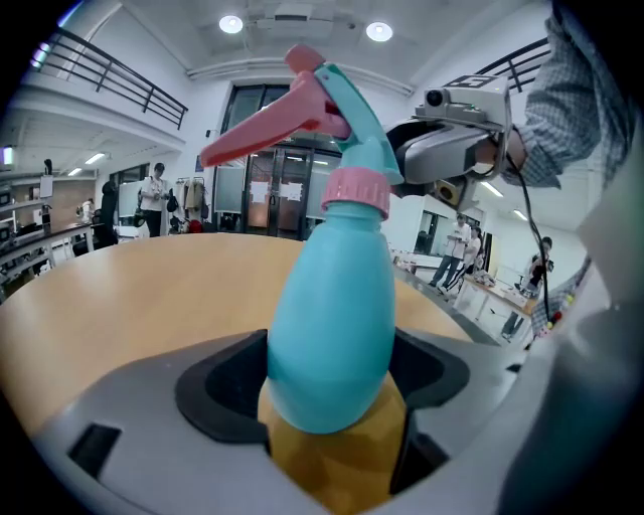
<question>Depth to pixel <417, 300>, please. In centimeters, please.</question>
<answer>27.3</answer>
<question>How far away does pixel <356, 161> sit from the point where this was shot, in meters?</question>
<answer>0.062</answer>
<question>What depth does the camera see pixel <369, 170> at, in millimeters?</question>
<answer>60</answer>
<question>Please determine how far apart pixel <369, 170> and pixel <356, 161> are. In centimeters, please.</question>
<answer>0.8</answer>
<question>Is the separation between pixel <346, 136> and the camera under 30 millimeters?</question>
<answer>nope</answer>
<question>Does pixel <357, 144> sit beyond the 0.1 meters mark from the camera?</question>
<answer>nope</answer>
